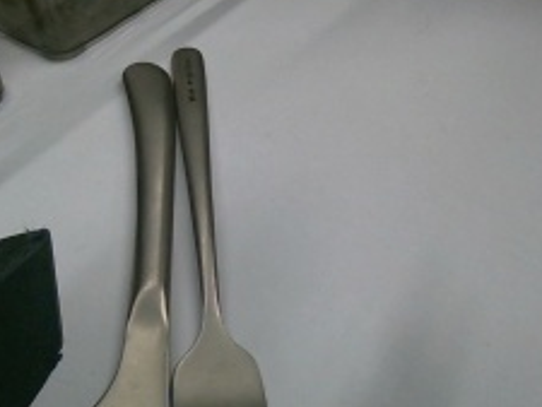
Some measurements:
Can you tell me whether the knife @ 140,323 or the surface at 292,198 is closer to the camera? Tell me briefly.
The nearer one is the knife @ 140,323.
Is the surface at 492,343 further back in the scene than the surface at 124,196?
No
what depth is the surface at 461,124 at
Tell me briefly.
I'd estimate 211mm.
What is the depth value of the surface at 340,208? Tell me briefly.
Somewhere near 177mm.
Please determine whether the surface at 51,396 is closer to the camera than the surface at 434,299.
Yes
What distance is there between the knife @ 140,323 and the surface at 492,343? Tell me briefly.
It's about 100mm.
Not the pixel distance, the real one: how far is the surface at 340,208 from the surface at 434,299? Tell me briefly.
That's roughly 43mm.
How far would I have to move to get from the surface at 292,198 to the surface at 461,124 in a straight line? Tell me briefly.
Just about 82mm.
